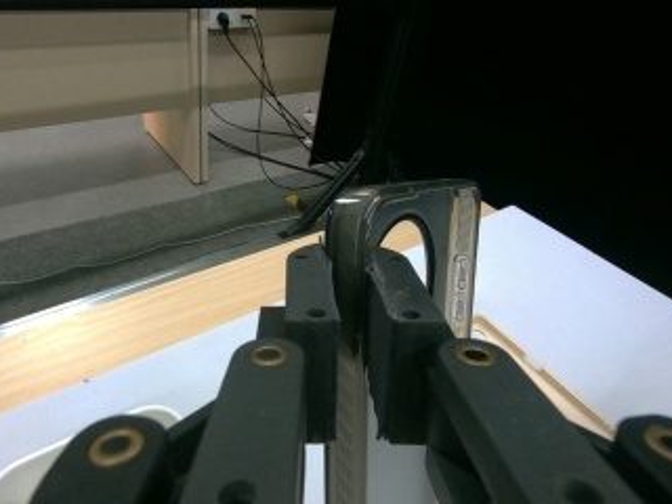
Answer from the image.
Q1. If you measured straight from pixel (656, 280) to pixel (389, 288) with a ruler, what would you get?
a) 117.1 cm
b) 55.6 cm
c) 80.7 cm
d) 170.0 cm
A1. a)

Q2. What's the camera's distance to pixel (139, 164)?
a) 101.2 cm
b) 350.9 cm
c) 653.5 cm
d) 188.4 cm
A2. d)

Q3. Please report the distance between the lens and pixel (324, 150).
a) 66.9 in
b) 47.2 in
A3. a)

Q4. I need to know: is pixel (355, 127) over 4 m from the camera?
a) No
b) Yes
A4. a)

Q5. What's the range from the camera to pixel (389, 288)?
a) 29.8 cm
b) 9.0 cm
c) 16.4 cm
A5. b)

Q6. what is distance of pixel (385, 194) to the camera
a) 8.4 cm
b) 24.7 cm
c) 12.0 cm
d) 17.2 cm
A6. c)

